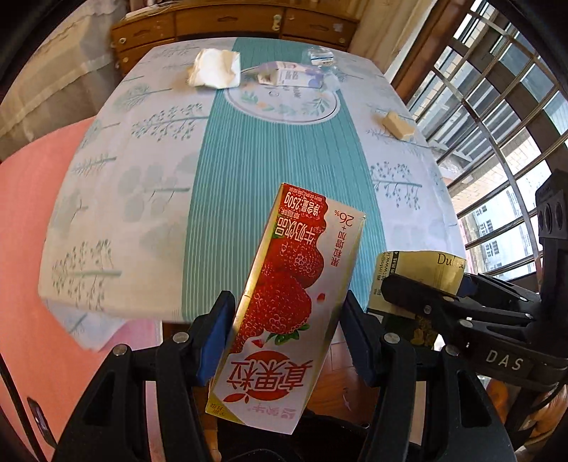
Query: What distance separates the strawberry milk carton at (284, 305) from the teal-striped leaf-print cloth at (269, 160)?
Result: Around 20.3 centimetres
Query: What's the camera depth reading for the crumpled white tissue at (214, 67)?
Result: Around 25.3 centimetres
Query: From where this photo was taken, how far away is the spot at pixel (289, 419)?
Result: Around 8.7 centimetres
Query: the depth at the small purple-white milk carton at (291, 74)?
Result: Around 30.0 centimetres
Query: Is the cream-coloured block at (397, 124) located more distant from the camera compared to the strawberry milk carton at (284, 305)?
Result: Yep
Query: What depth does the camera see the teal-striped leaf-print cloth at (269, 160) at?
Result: Around 25.7 centimetres
